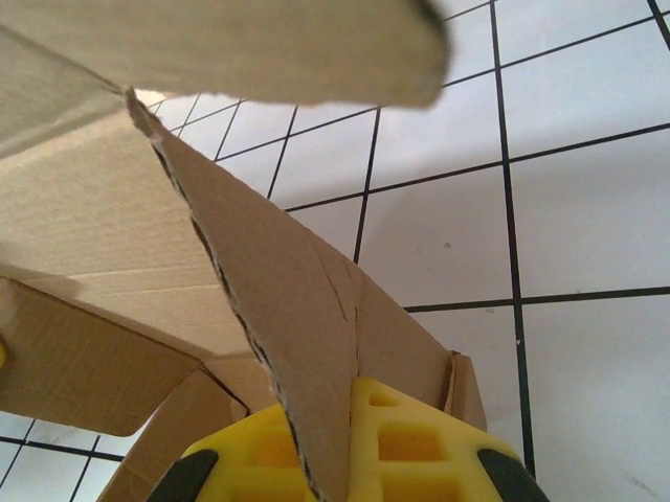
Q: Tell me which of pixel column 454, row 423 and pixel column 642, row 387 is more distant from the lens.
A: pixel column 642, row 387
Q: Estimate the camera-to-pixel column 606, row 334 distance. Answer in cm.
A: 18.6
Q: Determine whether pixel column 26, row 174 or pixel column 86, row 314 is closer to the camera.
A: pixel column 26, row 174
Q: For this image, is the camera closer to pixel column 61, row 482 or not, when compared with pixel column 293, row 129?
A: Yes.
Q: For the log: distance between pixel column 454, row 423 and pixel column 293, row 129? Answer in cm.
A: 38.2
